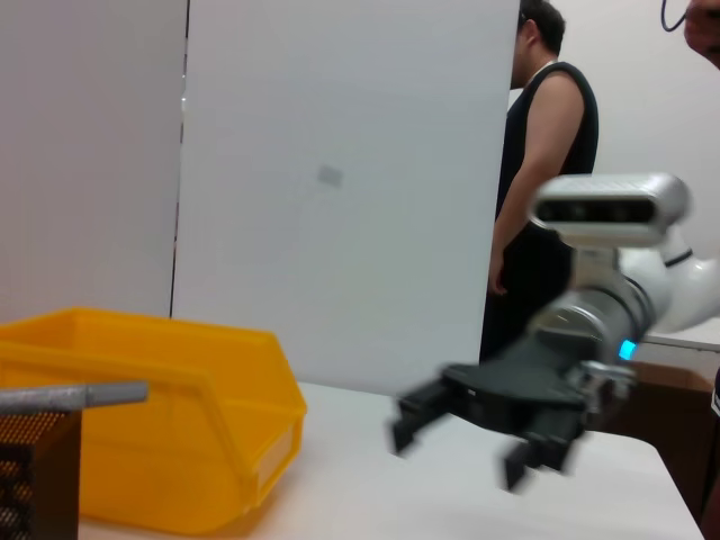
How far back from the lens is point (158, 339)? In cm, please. 57.7 centimeters
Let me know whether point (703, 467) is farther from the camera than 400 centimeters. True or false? false
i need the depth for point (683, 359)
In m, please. 2.800 meters
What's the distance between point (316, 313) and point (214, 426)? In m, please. 0.429 meters
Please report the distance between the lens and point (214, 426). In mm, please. 442 millimeters
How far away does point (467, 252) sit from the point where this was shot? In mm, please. 828 millimeters
